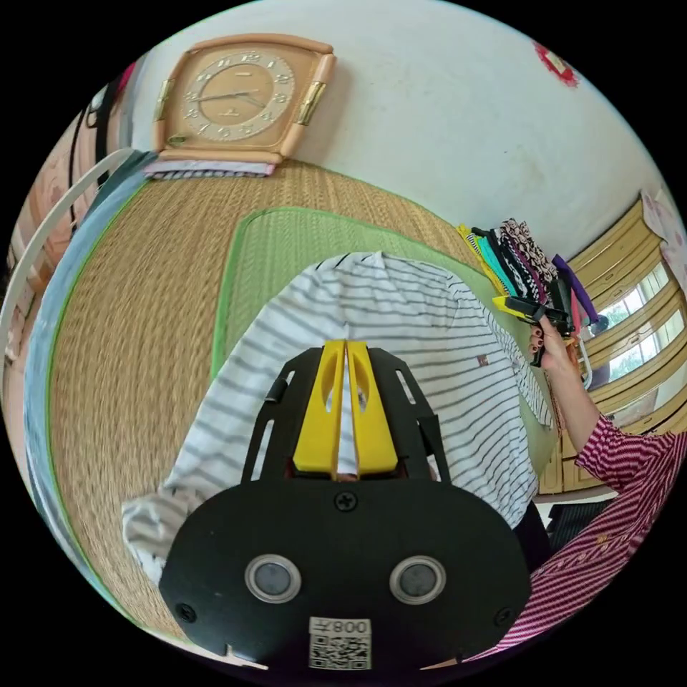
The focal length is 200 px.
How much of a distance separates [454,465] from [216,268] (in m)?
0.424

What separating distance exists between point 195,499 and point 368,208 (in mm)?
605

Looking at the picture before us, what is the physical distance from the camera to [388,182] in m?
0.506

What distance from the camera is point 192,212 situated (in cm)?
22.2

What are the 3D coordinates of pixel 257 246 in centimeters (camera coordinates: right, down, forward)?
(-13.2, -15.1, 25.4)

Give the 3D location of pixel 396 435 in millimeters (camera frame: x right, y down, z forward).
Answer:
(18, 32, 70)

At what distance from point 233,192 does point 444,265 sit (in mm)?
526

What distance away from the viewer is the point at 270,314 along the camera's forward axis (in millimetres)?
209

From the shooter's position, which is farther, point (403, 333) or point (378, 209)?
point (378, 209)

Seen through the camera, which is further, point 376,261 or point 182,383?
point 376,261

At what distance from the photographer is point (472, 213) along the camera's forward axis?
61.5 cm

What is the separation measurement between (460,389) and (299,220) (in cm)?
41.1

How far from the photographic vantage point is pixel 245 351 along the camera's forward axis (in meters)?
0.189

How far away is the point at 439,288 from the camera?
0.399 metres

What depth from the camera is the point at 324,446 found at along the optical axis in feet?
0.219

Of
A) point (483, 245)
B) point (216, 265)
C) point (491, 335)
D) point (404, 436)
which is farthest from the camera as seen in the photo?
point (483, 245)

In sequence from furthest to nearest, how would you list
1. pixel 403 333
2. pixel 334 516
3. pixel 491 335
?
pixel 491 335, pixel 403 333, pixel 334 516

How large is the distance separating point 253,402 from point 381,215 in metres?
0.497

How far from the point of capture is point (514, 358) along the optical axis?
46.5cm

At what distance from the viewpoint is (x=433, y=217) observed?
1.998 ft

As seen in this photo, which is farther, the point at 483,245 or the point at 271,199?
the point at 483,245

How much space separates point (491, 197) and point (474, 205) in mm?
85

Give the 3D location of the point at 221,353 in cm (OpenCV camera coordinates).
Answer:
(-13.2, 0.3, 18.6)
